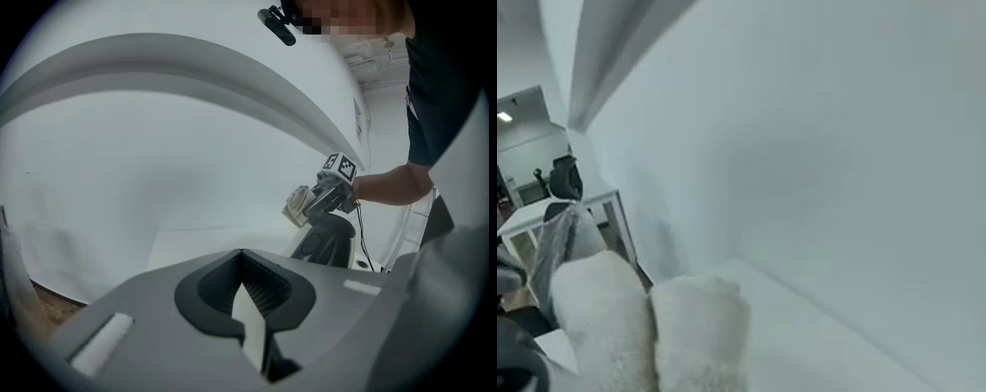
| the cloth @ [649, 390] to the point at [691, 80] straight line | 61.5 centimetres |
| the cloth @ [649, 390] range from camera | 5.6 centimetres |
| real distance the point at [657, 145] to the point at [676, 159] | 15.1 centimetres |
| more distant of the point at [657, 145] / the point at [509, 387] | The point at [657, 145] |
